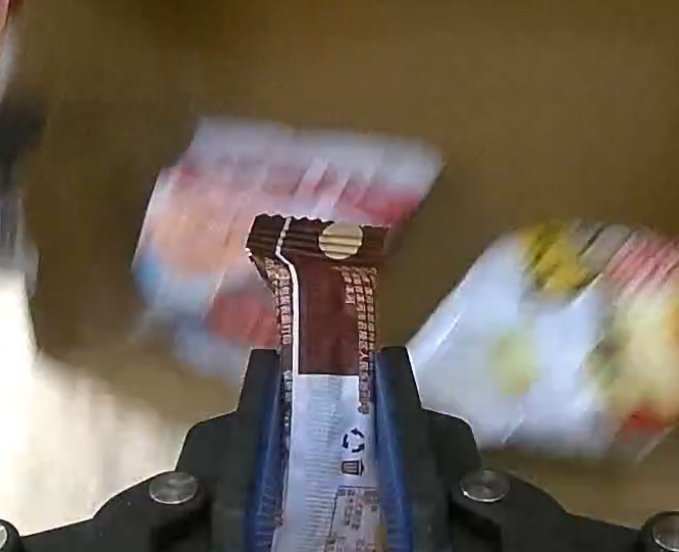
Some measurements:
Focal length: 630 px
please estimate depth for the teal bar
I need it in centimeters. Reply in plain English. The camera can't see the teal bar from here.
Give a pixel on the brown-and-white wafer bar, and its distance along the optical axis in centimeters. (x=329, y=408), 11.6 cm
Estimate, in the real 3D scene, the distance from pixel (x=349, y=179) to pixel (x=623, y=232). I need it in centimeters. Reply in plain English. Straight line: 10.0 cm.
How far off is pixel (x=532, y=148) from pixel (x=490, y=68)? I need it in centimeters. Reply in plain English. approx 3.2 cm
